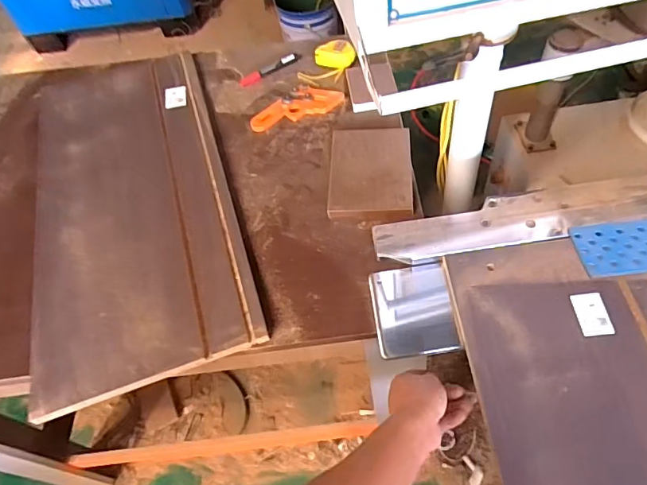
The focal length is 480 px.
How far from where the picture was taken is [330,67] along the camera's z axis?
3.321 ft

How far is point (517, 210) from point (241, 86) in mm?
634

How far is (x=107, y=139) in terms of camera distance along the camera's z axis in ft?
3.158

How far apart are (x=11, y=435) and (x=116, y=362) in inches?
30.89

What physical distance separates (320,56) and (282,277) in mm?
527

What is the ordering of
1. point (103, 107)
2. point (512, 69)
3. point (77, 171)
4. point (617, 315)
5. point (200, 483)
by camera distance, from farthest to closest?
point (200, 483)
point (103, 107)
point (77, 171)
point (512, 69)
point (617, 315)

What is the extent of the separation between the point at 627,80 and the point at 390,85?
1613 millimetres

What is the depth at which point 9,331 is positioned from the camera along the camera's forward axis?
30.64 inches

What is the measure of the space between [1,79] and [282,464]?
3.979 ft

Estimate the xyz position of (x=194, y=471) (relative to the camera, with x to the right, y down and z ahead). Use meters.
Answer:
(-0.369, 0.663, 1.420)

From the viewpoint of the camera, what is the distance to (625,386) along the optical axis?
0.550 meters

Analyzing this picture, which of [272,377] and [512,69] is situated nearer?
[512,69]

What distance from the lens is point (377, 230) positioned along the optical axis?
28.92 inches

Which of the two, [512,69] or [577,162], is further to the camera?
[577,162]

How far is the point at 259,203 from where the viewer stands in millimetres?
840

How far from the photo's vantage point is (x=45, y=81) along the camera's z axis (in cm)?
112.1

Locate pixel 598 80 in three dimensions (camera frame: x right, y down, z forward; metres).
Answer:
(1.235, -0.729, 2.034)

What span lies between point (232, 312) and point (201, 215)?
200mm

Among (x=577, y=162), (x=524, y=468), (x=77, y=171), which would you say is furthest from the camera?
(x=577, y=162)

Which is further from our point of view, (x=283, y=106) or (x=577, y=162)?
(x=577, y=162)

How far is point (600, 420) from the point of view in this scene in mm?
532

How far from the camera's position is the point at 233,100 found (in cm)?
100.8

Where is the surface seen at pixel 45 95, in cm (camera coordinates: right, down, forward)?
(-58.7, -31.5, 107.2)
